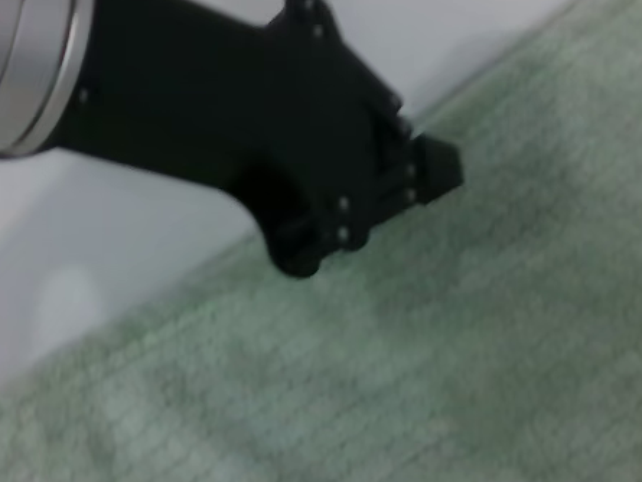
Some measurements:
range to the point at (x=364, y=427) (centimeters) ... 28.2
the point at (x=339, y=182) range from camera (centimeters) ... 23.8
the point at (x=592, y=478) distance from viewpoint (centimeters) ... 26.0
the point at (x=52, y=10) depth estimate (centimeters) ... 17.6
